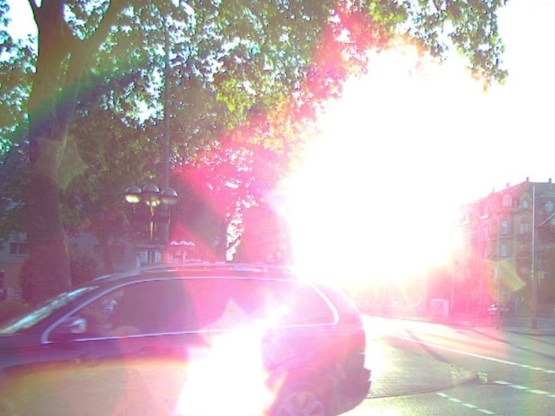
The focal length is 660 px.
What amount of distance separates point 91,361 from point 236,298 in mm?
1465

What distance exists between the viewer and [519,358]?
17164 millimetres

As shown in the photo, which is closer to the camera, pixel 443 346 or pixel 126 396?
pixel 126 396

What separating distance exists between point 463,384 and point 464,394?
3.93ft

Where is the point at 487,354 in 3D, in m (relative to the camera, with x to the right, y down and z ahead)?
(5.97, 4.00, 18.30)

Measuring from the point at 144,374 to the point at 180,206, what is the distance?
46.6 m

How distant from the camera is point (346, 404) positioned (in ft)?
20.6

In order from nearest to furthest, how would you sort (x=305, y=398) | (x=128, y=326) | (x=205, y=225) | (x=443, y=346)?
(x=128, y=326)
(x=305, y=398)
(x=443, y=346)
(x=205, y=225)

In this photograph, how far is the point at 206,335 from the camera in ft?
19.1

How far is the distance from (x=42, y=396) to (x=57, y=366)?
11.5 inches

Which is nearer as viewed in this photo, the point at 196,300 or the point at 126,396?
the point at 126,396

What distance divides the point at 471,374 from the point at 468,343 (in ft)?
32.0

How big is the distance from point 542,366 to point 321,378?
1107 cm

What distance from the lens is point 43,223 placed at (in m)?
13.8

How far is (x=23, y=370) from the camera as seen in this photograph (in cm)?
501

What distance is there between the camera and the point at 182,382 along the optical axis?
5462mm

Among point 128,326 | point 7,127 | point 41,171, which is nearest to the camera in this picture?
point 128,326

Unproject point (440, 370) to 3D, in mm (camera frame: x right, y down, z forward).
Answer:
(3373, 3220, 13288)

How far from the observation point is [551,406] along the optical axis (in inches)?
360

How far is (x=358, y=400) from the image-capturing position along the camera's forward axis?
6.37 meters

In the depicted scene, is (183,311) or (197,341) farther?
(183,311)

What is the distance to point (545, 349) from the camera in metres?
19.9

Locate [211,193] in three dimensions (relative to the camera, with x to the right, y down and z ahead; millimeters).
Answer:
(-5098, -971, 51382)
